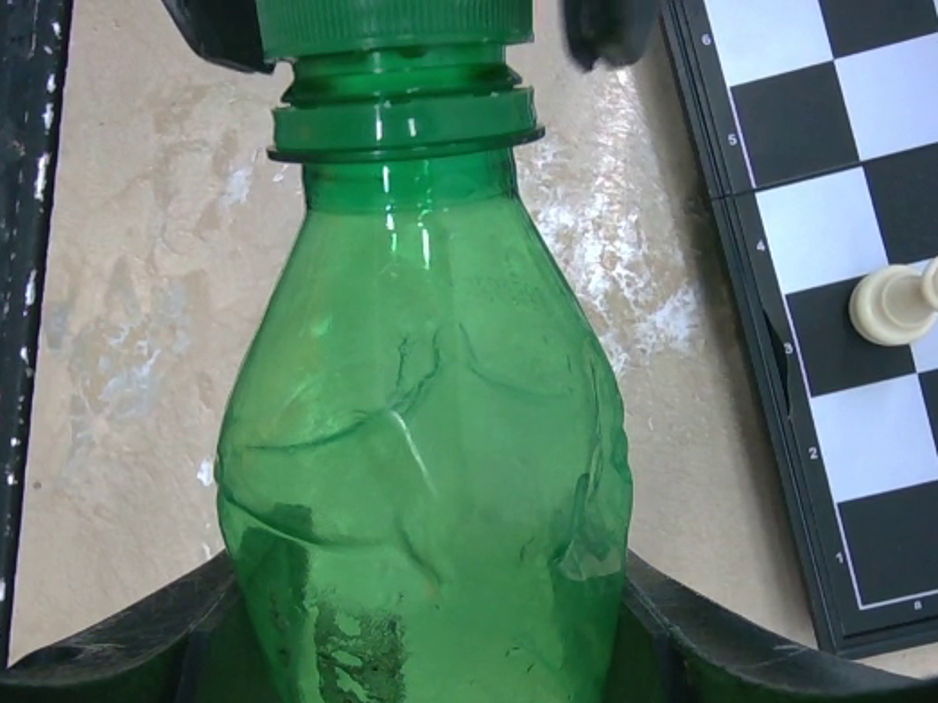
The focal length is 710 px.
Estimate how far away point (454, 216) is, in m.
0.08
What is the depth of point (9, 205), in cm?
26.7
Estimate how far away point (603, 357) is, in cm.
9.5
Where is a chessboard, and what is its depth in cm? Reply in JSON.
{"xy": [843, 117], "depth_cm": 23.1}
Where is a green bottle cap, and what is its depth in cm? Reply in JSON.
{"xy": [302, 27], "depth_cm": 7.0}
